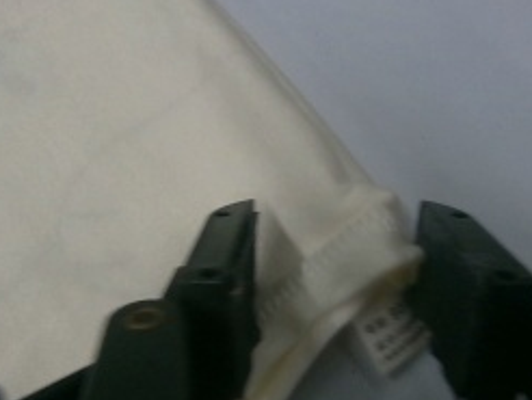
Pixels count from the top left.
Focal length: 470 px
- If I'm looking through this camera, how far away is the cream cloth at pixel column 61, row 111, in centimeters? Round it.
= 13
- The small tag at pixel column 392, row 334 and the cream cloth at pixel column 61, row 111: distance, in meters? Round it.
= 0.11
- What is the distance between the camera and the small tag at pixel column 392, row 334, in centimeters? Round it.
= 9
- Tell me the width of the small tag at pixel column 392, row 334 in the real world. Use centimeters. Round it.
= 1
